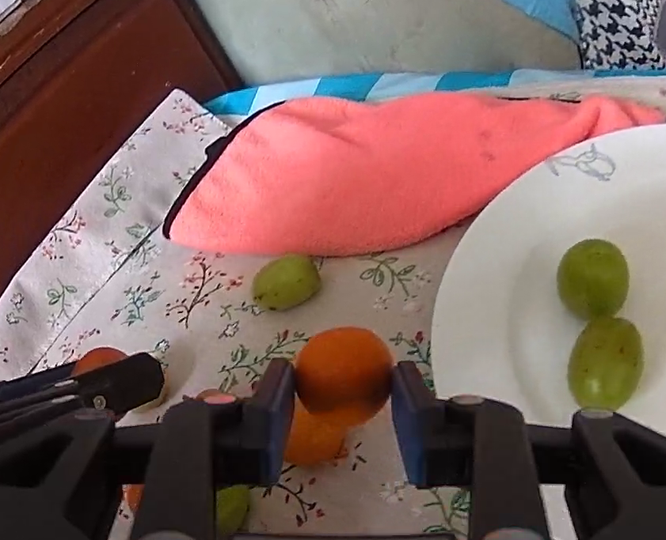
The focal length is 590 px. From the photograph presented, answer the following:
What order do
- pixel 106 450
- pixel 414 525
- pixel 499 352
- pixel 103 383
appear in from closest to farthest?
pixel 106 450
pixel 103 383
pixel 414 525
pixel 499 352

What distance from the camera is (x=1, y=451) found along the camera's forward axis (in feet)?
0.25

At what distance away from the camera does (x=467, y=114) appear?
0.31 meters

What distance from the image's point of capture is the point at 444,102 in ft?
1.06

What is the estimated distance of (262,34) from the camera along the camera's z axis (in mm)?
483

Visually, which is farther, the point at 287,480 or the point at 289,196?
the point at 289,196

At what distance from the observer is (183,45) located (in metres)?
0.49

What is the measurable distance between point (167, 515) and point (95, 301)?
1.187ft

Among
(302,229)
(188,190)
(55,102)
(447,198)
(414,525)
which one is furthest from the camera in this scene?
(55,102)

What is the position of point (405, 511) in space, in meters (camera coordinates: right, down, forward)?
(0.027, 0.091, 0.207)

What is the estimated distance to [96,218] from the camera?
41.3cm

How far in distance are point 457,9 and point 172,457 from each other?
36.1 cm

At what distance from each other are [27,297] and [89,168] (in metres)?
0.12

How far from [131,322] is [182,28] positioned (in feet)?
0.92

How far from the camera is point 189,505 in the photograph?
6.6 cm

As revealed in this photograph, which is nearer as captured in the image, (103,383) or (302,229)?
(103,383)

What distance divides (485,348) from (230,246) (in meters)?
0.17

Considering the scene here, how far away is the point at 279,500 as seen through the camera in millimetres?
234

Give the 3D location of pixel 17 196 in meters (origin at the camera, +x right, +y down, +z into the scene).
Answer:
(-0.236, -0.052, 0.393)

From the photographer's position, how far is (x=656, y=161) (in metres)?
0.25

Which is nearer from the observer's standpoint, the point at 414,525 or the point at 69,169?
the point at 414,525

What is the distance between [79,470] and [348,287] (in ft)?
0.76

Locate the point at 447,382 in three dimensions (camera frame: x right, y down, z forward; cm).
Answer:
(4.4, 4.4, 22.2)
